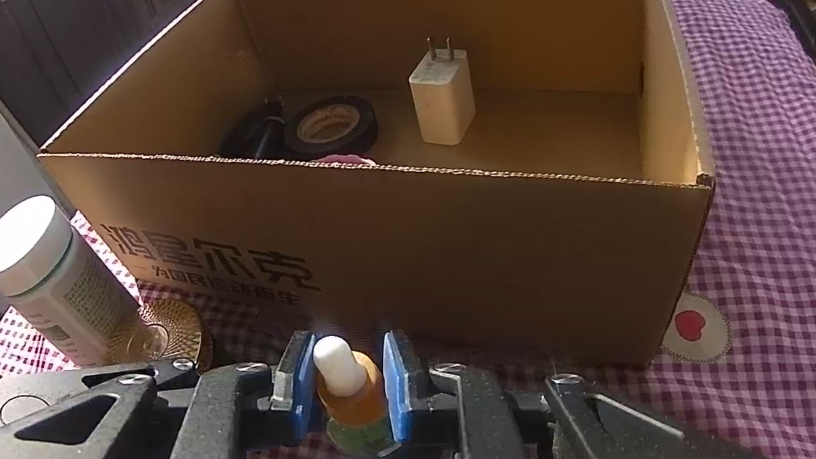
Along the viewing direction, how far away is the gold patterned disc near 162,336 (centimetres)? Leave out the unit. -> 22.0
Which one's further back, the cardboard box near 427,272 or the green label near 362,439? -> cardboard box
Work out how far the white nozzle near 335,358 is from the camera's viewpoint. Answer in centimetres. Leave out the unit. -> 11.9
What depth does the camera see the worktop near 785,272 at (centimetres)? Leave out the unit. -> 19.3
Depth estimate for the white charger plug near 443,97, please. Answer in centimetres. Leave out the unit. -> 29.5
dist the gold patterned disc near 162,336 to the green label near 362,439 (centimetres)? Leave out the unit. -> 12.9
